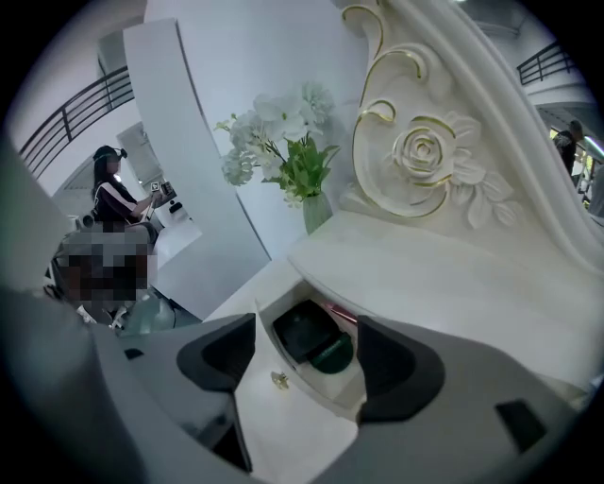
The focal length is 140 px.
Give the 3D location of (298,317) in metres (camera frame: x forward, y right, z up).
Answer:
(0.176, -0.006, -0.095)

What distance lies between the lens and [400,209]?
0.157m

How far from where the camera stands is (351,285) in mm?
131

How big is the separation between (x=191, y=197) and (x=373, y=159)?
68.4 cm

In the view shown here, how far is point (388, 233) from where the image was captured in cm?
16.9

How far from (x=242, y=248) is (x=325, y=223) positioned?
2.177 ft

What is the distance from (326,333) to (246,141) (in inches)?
8.95

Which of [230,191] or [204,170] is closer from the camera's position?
[204,170]

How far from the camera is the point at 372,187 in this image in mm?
168

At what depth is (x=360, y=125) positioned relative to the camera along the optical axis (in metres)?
0.124

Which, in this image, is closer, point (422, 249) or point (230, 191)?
point (422, 249)

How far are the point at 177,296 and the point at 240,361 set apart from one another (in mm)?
821

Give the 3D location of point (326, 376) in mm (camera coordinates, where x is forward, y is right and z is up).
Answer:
(135, 27, -159)

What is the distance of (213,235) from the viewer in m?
0.636

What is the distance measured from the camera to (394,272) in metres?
0.127

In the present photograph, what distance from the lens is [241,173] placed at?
139 mm

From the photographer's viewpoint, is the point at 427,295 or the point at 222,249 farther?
the point at 222,249
